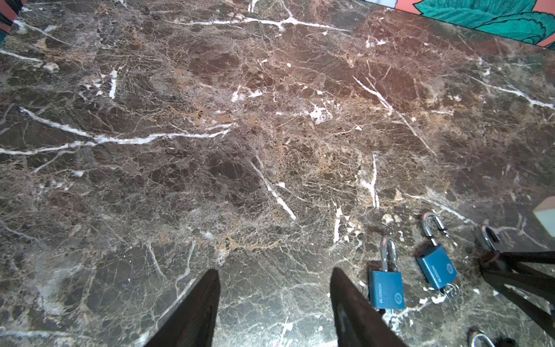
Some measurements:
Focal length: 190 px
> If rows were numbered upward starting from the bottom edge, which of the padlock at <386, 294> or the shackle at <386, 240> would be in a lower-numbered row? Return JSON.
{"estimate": "the padlock"}
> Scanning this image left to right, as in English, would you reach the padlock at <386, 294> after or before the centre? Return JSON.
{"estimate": "after"}
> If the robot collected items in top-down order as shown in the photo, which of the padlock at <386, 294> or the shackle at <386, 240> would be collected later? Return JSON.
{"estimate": "the padlock"}
